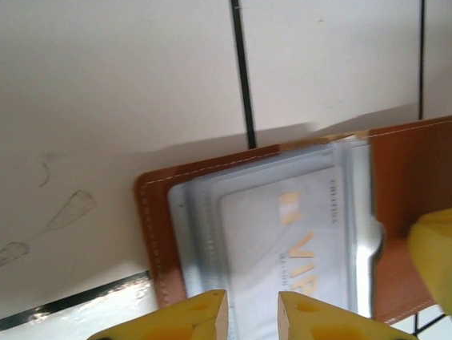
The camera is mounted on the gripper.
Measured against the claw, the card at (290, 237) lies right.
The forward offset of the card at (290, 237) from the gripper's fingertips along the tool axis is 3.1cm.
